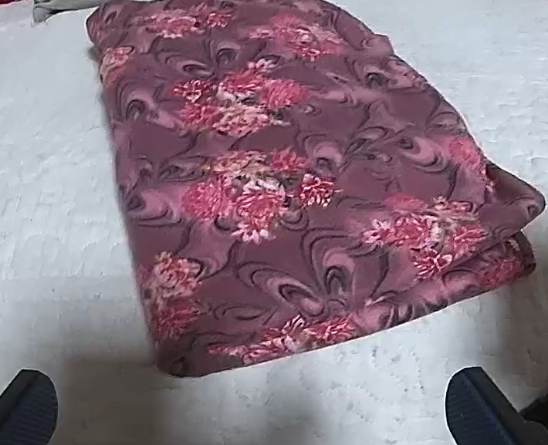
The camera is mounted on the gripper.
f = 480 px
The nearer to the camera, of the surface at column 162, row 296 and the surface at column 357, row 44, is the surface at column 162, row 296.
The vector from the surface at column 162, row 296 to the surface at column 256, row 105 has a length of thirteen centimetres.
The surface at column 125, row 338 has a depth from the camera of twenty-three centimetres.
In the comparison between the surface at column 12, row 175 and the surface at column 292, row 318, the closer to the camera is the surface at column 292, row 318.
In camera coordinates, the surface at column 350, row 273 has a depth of twenty-two centimetres.
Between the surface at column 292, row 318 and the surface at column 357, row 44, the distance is twenty-two centimetres.
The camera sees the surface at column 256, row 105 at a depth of twenty-eight centimetres.
